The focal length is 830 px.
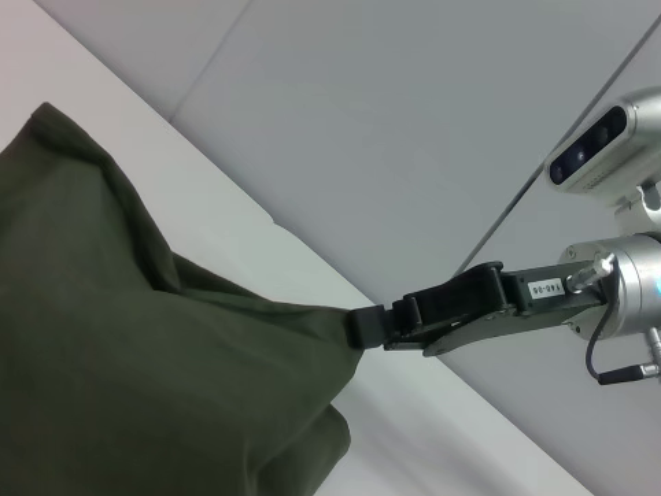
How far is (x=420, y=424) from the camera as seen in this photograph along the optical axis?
2.119 ft

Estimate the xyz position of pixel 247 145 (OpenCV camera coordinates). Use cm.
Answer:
(-9.5, -11.7, 95.8)

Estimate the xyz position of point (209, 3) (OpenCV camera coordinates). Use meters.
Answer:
(-0.141, -0.286, 0.982)

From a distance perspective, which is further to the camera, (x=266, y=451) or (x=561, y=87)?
(x=561, y=87)

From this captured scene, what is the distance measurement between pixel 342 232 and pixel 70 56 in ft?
1.191

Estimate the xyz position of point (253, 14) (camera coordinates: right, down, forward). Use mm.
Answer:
(-88, -268, 960)

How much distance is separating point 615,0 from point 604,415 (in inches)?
15.92

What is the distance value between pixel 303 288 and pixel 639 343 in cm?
32.6

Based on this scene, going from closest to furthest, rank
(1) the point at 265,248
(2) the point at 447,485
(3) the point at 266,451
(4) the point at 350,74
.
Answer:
(3) the point at 266,451, (2) the point at 447,485, (1) the point at 265,248, (4) the point at 350,74

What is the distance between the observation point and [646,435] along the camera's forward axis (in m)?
0.792

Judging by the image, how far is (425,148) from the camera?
34.55 inches

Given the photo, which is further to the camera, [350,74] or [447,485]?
[350,74]

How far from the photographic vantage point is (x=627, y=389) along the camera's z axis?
2.620ft

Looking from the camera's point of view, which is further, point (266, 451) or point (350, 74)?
point (350, 74)

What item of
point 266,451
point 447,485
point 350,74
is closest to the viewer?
point 266,451

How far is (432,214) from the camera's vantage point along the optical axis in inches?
34.35

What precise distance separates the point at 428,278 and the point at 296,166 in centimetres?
19.7

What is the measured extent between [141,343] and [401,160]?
1.671ft

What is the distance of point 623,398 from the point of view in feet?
2.625

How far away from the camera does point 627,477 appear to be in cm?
79.8

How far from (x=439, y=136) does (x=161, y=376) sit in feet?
1.766

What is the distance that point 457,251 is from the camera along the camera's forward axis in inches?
33.91

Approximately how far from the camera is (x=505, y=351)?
841 millimetres
